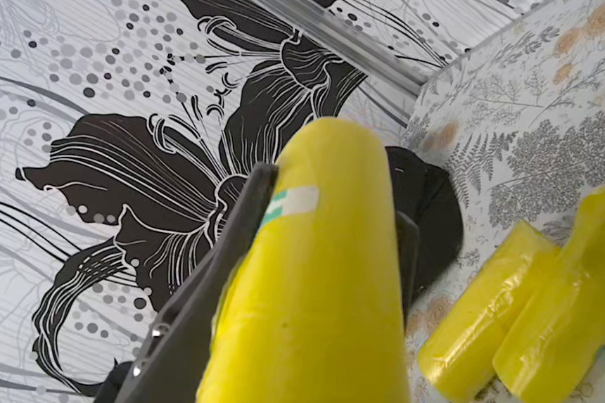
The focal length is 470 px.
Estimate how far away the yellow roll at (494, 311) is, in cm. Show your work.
Physical size ≈ 13.4 cm
Edges: (437, 388), (549, 239)
Size in pixels = sqrt((549 - 437)^2 + (388 - 239)^2) = 186 px
Depth = focal length * physical size / size in pixels = 470 * 13.4 / 186 = 33.9 cm
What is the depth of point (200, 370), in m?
0.121
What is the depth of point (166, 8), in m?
0.712
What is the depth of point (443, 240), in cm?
50.3
